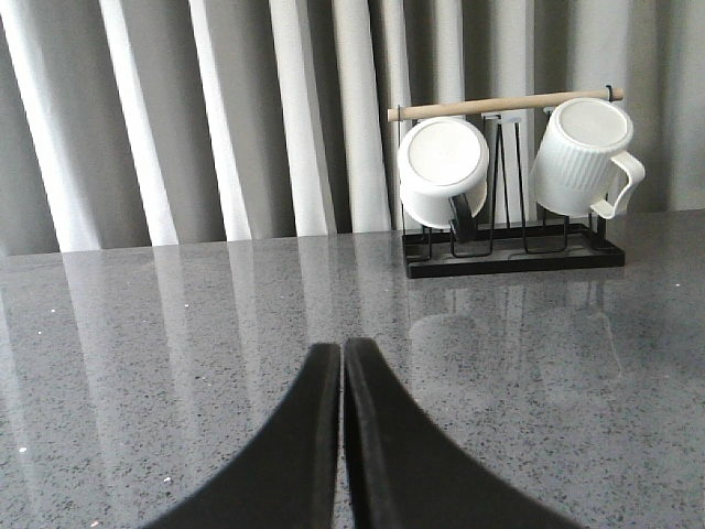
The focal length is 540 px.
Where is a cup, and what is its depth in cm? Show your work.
Location: (584, 154)
Opposite edges: (572, 215), (612, 104)
Span in the image = √((612 − 572)² + (215 − 104)²) = 118 px
Actual span ≈ 11.7 cm
Distance from the camera = focal length × actual span ÷ span in the image = 540 × 11.7 ÷ 118 = 53.5 cm
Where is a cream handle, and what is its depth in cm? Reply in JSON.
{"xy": [635, 171], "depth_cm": 50.5}
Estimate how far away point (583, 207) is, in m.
0.573
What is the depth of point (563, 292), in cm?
51.6
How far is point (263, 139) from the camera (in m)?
0.782
